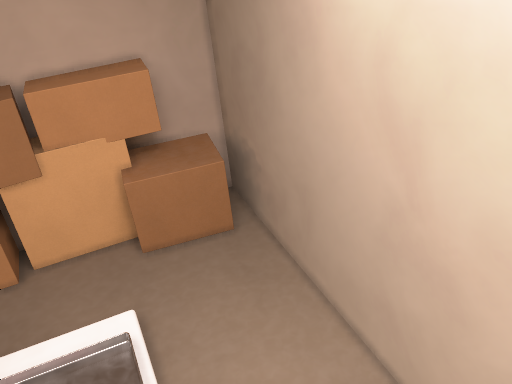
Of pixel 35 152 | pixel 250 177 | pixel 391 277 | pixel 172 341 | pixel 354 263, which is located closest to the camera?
pixel 391 277

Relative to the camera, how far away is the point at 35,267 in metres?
2.18

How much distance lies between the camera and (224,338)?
172.6 cm

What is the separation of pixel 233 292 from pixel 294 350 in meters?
0.39

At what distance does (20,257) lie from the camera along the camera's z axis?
2282mm

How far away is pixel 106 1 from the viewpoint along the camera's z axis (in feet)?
6.54

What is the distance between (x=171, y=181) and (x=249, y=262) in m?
0.50

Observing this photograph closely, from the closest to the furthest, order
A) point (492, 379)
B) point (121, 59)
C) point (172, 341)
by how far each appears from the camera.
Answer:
1. point (492, 379)
2. point (172, 341)
3. point (121, 59)

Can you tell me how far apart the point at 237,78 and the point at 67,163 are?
32.38 inches

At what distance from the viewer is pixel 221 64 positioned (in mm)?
2216

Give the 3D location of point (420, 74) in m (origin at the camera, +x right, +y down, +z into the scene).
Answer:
(0.350, -0.250, 1.000)

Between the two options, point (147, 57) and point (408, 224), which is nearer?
point (408, 224)

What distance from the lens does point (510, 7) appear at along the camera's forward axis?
2.501 feet

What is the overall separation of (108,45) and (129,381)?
1.40m

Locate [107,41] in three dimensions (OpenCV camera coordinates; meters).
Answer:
(-0.652, -0.661, 2.066)

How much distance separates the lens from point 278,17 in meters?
1.53

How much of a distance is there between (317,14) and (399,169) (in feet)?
1.63

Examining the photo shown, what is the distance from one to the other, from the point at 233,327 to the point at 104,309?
55.5 centimetres

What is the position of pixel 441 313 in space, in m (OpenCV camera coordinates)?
(0.465, 0.304, 1.179)

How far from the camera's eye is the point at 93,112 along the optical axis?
6.482 ft

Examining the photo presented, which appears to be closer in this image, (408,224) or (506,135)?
(506,135)

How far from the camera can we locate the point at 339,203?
59.69 inches

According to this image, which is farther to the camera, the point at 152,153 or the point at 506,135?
the point at 152,153
